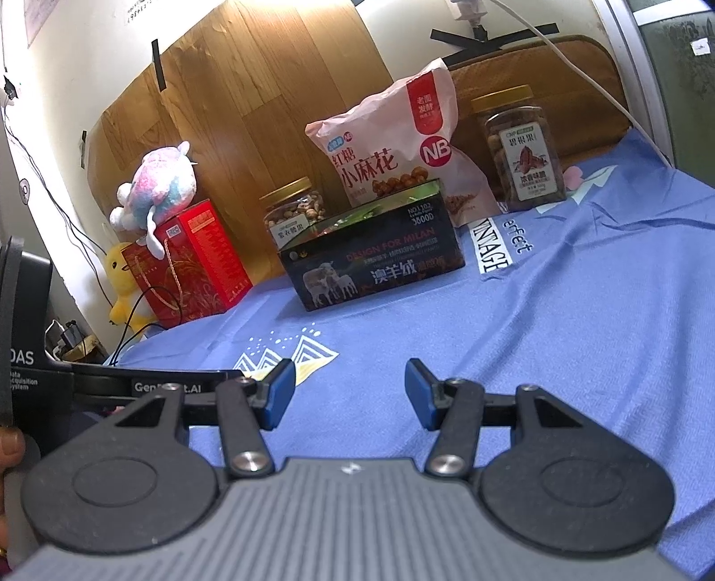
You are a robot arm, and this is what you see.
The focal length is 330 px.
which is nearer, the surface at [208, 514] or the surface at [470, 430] the surface at [208, 514]
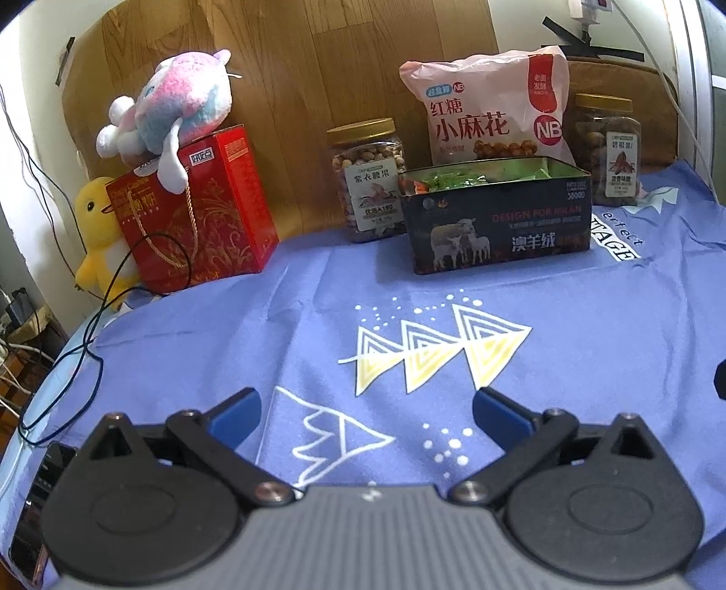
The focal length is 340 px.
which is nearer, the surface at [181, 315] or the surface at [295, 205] the surface at [181, 315]
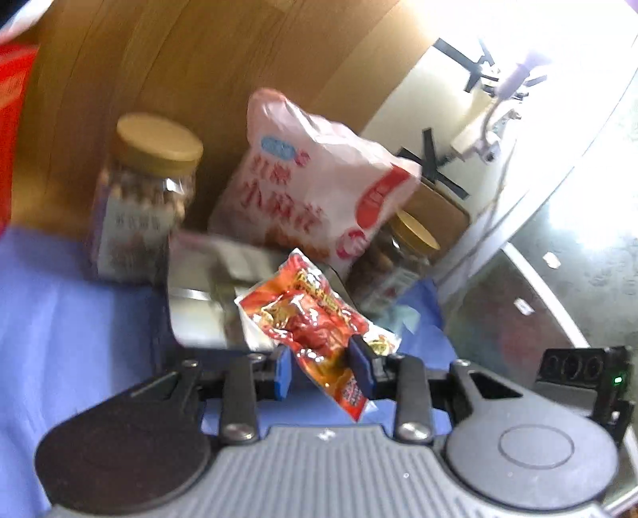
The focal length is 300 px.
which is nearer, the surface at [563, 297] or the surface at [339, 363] the surface at [339, 363]
